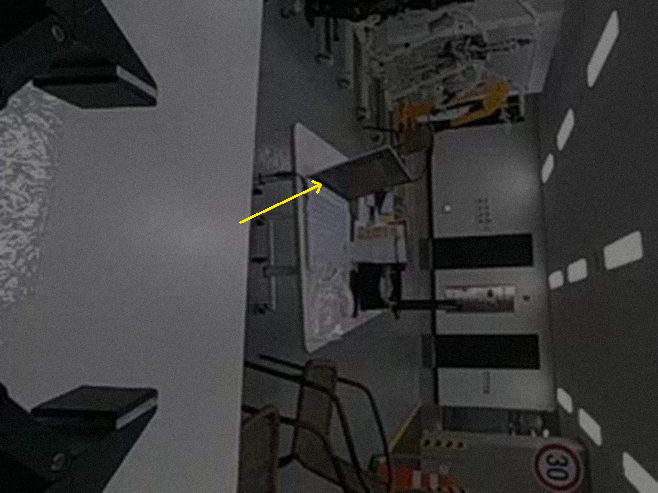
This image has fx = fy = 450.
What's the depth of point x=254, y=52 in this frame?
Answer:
Depth: 0.70m.
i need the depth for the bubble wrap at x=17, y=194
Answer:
About 0.33m from the camera.
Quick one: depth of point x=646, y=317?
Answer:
Around 4.03m.
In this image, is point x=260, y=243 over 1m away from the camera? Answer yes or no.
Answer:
Yes
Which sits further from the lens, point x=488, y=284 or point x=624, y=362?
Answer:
The more distant is point x=488, y=284.
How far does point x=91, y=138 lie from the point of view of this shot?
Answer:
It's roughly 0.41m from the lens.
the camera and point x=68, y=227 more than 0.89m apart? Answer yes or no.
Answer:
No
